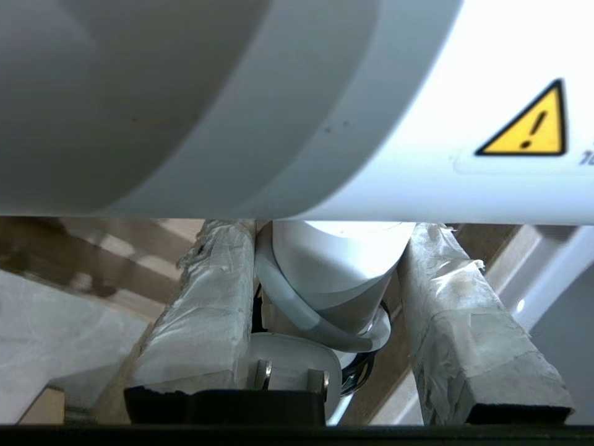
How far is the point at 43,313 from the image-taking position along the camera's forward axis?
86.5cm

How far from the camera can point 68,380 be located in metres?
0.945

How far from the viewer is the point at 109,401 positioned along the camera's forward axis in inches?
38.56

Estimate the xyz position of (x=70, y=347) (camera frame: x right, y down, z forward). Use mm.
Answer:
(-535, 294, 921)

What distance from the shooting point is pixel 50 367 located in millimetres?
915

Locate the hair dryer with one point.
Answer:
(326, 93)

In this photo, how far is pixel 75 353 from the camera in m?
0.932

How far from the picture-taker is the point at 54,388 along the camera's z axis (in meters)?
0.936

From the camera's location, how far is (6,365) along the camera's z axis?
86.8 cm

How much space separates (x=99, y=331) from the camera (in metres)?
0.942
